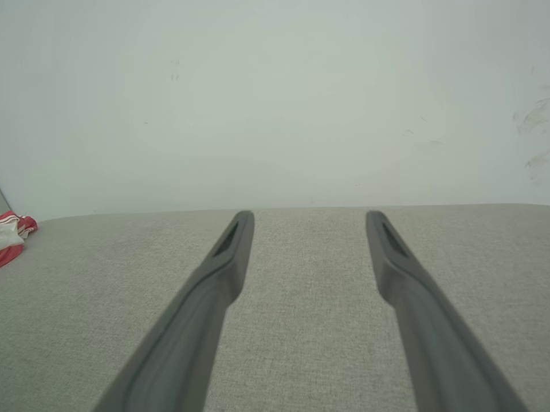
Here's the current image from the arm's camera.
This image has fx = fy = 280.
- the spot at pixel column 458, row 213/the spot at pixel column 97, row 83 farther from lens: The spot at pixel column 97, row 83.
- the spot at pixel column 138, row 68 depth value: 64.9 cm.
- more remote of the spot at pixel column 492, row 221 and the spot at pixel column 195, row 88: The spot at pixel column 195, row 88.
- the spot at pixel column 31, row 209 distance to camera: 94.6 cm.
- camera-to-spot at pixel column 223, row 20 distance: 56.2 cm.
